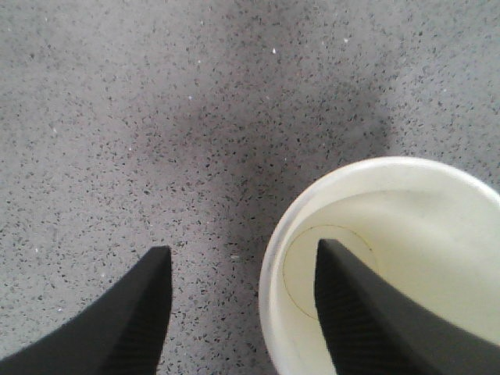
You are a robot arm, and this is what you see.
[request] Which way must you shift to be aligned with the cup at pixel (x=419, y=219): left or right?
[reply] right
[request] Project the fingertip-to-cup at pixel (x=419, y=219) vector onto the approach axis: how long is it, in m?
[reply] 0.043 m
